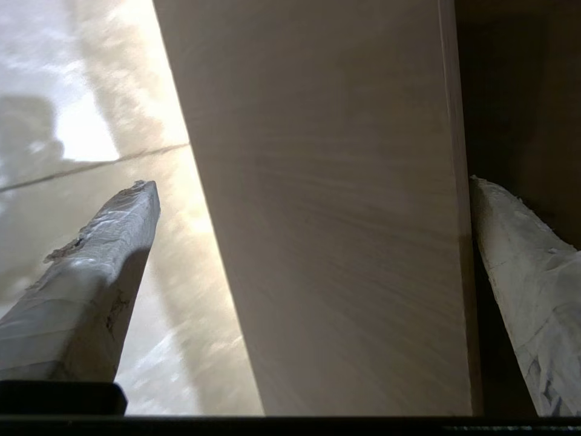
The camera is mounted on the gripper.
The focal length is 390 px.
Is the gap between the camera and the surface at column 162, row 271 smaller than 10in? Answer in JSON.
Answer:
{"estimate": false}
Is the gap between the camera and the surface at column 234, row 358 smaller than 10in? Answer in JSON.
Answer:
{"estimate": false}
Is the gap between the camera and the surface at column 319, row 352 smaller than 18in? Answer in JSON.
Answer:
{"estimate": true}
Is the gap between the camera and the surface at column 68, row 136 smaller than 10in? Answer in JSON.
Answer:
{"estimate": false}
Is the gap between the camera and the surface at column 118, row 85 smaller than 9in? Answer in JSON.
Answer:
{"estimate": false}
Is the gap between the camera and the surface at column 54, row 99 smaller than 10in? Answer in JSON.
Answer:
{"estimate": false}
